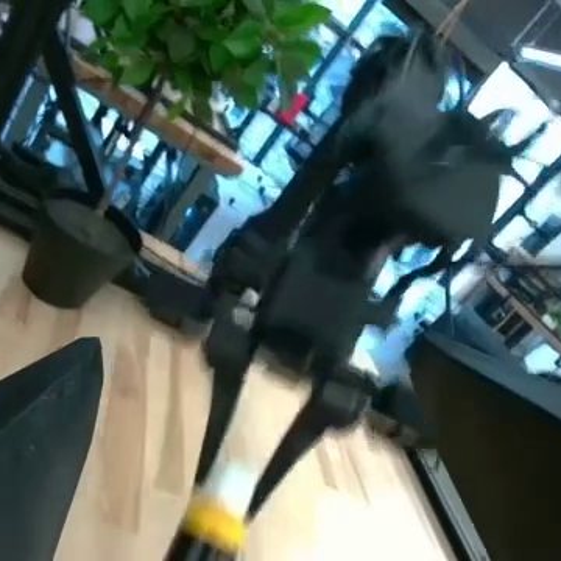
Q: how wide the white cap at [229, 488] is? Measure in millimeters. No need to be exact. Spell it out.
A: Twenty-five millimetres
Q: What's the z-distance of the white cap at [229, 488] from the camera? Measure in millimeters. No need to be exact. Spell it out.
A: Two hundred sixty-four millimetres
